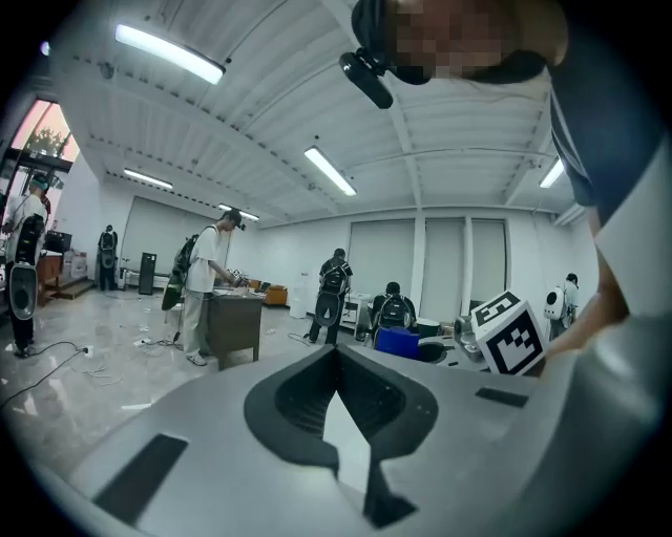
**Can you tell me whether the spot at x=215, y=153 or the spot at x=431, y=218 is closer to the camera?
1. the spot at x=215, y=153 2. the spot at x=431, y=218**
1. the spot at x=215, y=153

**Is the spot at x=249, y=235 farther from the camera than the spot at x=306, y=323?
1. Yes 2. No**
1. Yes

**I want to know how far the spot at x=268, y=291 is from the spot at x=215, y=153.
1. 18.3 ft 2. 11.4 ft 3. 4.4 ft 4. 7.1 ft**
2. 11.4 ft

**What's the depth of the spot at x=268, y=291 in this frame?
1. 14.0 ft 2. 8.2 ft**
1. 14.0 ft

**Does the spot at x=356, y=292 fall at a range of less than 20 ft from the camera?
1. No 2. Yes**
2. Yes

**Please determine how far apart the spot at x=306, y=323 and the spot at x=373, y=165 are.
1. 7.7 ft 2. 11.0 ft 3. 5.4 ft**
2. 11.0 ft

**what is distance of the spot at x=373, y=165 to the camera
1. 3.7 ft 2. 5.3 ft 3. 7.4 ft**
3. 7.4 ft

